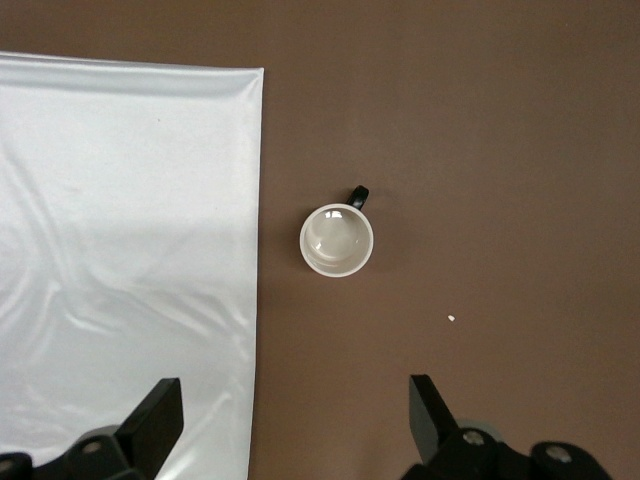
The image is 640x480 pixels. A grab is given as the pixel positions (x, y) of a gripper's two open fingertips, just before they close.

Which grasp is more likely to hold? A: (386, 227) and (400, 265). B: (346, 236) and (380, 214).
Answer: B

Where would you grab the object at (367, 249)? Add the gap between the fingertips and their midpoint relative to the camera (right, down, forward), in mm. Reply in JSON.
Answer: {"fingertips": [[335, 250], [372, 270]], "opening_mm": 62, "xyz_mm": [46, 28, 571]}

